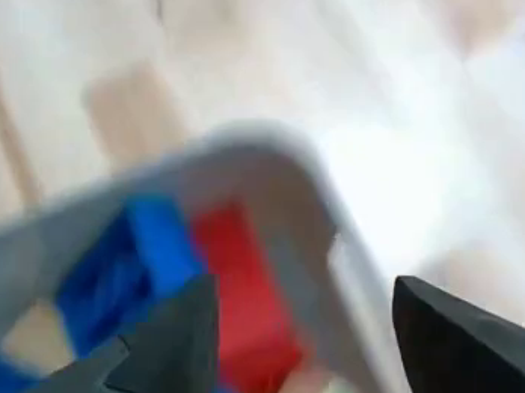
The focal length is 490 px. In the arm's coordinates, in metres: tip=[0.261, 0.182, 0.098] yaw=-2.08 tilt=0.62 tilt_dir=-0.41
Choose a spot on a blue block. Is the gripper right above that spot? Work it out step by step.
Blue block: pixel (141, 262)
Going straight down, the gripper lands at: (307, 312)
Offset right in the picture ≈ -0.052 m
Offset up in the picture ≈ 0.012 m
Picture right, in the arm's axes = (cos(yaw), sin(yaw)) = (cos(-2.08), sin(-2.08)) = (-0.487, -0.873)
Picture up, in the arm's axes = (-sin(yaw), cos(yaw)) = (0.873, -0.487)
Move = offset right · picture right + offset up · picture up = -0.052 · (-0.487, -0.873) + 0.012 · (0.873, -0.487) = (0.036, 0.040) m
New position = tip + move = (0.261, 0.182) + (0.036, 0.040) = (0.297, 0.222) m
Length of the move = √(0.036² + 0.040²) = 0.054 m
Lined up (within 0.02 m)? 0.054 ≥ 0.02, so no
